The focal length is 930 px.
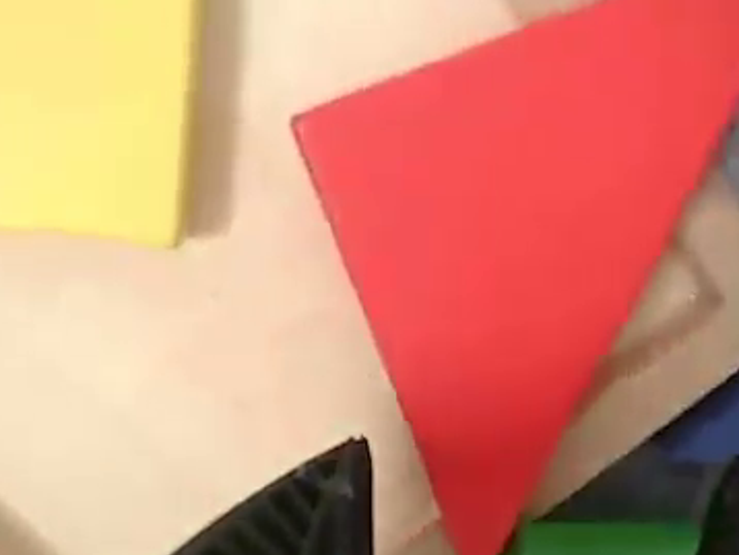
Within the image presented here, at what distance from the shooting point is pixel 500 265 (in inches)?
5.08

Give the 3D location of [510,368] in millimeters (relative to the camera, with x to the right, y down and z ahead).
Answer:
(20, 13, 132)

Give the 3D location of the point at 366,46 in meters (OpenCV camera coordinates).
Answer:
(0.000, -0.032, 0.131)

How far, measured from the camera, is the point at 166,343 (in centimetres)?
13.9

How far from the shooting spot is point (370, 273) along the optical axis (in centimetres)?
12.8

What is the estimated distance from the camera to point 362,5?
0.425 ft

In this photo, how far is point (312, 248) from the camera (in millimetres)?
138

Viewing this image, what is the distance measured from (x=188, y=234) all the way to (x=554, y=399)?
0.058m

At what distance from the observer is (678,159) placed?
0.129m

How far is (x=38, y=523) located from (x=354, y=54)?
84 millimetres

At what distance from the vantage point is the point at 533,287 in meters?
0.130

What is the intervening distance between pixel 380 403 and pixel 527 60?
0.055 meters

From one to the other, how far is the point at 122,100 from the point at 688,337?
86mm

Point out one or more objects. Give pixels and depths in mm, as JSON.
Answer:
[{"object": "red triangle", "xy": [543, 219], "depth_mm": 128}, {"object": "yellow triangle", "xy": [19, 31], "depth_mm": 122}, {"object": "tray", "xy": [36, 384], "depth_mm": 140}]

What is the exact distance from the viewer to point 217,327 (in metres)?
0.139
